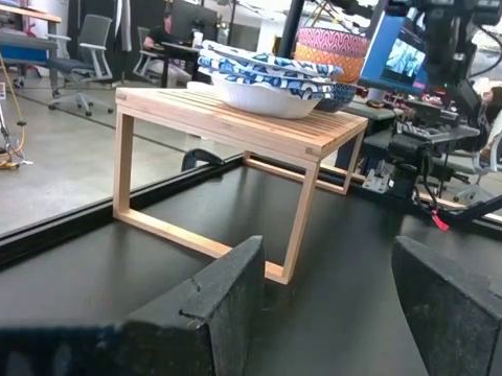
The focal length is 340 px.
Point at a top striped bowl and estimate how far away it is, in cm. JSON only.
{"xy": [336, 42], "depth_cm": 50.8}
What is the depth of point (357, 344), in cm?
33.1
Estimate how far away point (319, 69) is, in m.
0.390
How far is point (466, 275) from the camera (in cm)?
7.7
